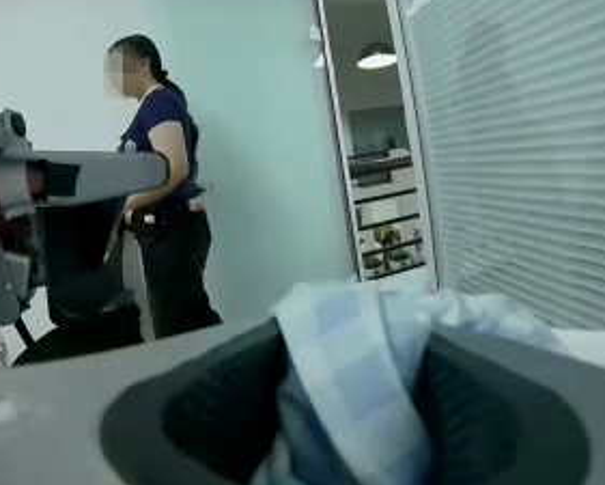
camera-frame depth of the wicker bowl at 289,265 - Wicker bowl not found.
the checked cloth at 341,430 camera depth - 7 centimeters.
